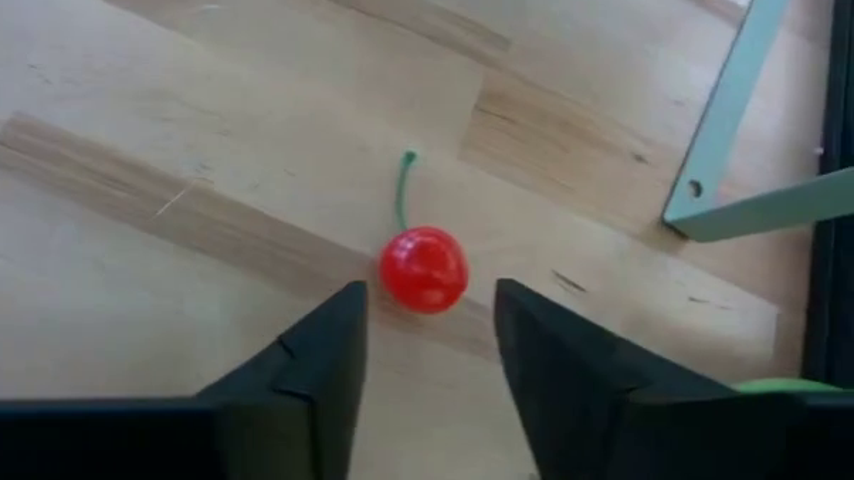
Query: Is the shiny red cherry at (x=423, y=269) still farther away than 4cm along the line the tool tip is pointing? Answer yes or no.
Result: No
